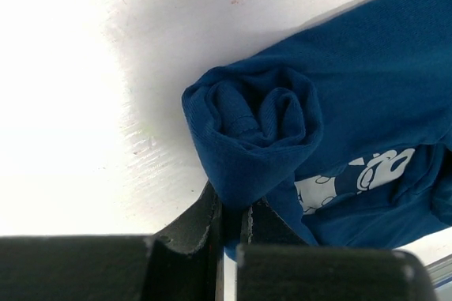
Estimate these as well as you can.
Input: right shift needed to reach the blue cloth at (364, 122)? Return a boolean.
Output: True
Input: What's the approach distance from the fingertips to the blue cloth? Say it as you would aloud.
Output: Twenty-nine millimetres.
